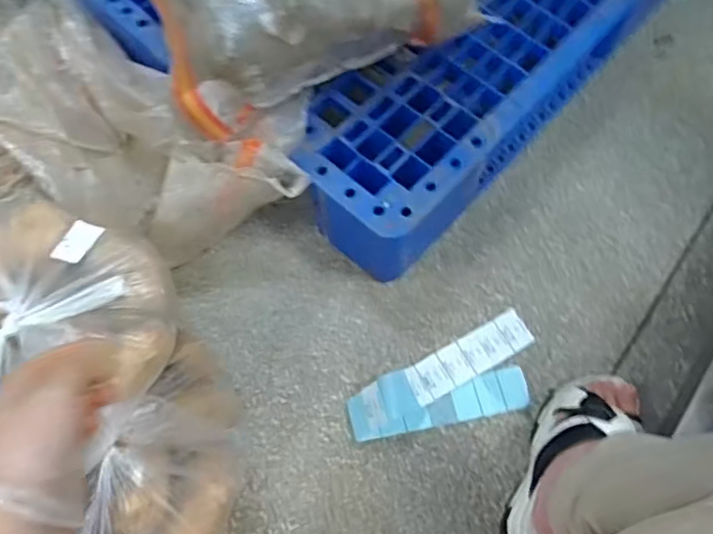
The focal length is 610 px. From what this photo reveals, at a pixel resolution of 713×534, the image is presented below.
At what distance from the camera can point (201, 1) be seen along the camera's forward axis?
0.573 meters

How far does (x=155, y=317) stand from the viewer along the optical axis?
2.026 ft

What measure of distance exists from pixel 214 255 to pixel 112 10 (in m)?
0.355

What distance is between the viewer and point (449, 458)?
73.0 cm

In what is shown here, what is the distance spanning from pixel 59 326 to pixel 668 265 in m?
0.746

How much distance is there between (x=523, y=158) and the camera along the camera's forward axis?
880 millimetres

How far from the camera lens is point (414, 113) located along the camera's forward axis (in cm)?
72.9

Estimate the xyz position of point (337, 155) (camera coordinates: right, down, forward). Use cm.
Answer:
(-2.3, -13.5, 72.7)

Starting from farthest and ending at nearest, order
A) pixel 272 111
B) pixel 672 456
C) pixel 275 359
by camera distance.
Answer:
pixel 275 359, pixel 272 111, pixel 672 456

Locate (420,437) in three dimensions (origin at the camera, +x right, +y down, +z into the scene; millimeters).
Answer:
(79, 209, 741)

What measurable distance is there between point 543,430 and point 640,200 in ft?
1.233

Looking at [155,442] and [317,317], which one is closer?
[155,442]

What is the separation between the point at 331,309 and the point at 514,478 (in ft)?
1.007

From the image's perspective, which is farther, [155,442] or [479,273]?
[479,273]

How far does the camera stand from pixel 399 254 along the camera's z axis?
715 millimetres

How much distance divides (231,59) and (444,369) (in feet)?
1.454

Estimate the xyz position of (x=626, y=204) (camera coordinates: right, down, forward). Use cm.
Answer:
(38.5, -8.9, 86.4)

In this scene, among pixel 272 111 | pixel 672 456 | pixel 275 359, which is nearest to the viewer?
pixel 672 456

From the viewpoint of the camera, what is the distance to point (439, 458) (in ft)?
2.390

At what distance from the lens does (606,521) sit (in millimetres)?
521

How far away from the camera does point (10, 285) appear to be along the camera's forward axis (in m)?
0.572

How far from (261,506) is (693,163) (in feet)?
2.494

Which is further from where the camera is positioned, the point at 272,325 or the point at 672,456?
the point at 272,325
